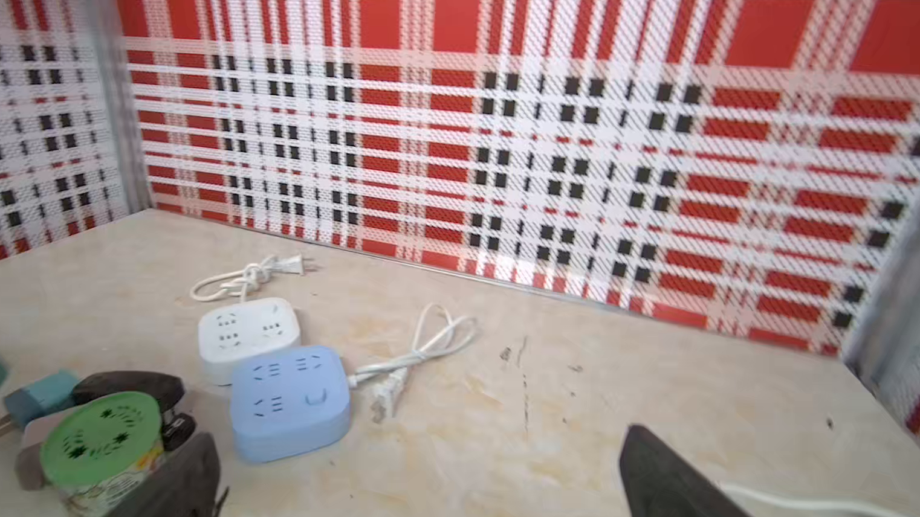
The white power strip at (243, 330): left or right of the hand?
Left
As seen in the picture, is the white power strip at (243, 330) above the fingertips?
Yes
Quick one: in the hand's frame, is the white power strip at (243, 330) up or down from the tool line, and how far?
Down 20.0 cm
